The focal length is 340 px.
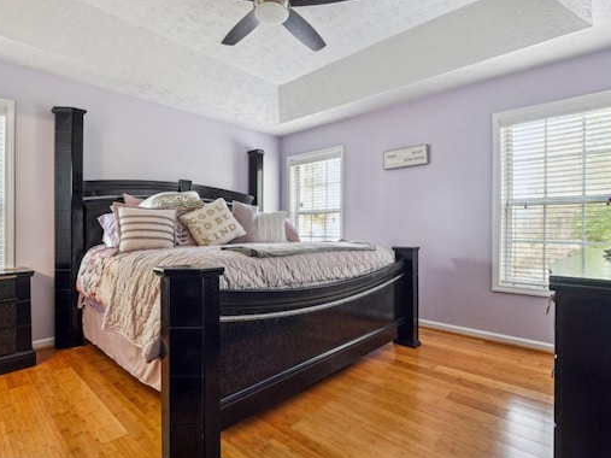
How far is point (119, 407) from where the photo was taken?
1951 millimetres

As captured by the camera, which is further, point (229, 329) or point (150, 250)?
point (150, 250)

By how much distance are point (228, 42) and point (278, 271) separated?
1864mm

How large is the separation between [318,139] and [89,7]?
2671mm

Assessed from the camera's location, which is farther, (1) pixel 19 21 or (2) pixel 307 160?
(2) pixel 307 160

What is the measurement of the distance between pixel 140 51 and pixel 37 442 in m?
3.01

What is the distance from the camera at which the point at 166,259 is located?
1.89 metres

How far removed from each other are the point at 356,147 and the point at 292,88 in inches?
41.3

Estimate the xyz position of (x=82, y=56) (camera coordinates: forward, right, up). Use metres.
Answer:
(2.85, -1.81, 1.40)

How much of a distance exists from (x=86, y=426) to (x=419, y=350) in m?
2.35

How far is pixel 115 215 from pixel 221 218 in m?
0.82

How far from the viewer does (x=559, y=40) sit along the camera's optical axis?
2.44m

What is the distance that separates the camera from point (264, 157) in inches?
192

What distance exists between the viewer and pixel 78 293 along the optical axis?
2.97 m

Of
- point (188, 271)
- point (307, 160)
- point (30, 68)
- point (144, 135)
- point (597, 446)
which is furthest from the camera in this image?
point (307, 160)

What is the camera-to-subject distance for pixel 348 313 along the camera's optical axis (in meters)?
2.32

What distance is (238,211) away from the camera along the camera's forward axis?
3.36 meters

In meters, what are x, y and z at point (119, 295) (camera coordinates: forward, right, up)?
(2.07, -1.11, -0.40)

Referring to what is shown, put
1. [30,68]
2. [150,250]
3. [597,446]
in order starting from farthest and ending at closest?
[30,68]
[150,250]
[597,446]

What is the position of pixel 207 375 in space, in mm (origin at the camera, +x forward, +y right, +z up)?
(1417, -404, -608)

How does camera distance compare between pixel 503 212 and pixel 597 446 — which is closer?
pixel 597 446

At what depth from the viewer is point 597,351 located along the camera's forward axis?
2.98 ft

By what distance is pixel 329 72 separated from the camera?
12.4 feet
